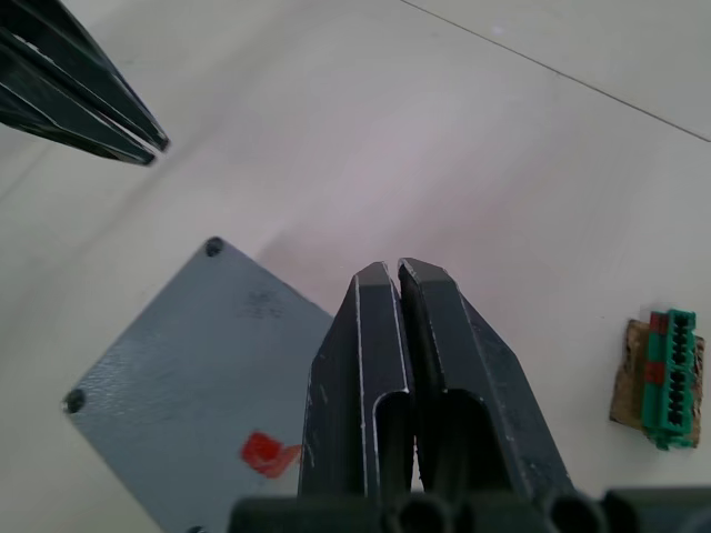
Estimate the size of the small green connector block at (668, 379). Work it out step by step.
Actual span ≈ 4.8 cm
Endpoints: (666, 449), (670, 310)
Span in pixels = √((670 − 666)² + (449 − 310)²) = 139 px
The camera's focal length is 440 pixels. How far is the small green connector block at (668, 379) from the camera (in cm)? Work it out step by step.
Distance from the camera = focal length × actual span ÷ span in pixels = 440 × 4.8 ÷ 139 = 15.2 cm
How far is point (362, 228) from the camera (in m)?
0.21
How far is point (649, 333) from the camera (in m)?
0.16
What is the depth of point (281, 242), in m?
0.22
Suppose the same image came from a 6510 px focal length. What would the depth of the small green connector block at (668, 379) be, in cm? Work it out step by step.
Distance from the camera = focal length × actual span ÷ span in pixels = 6510 × 4.8 ÷ 139 = 224.8 cm
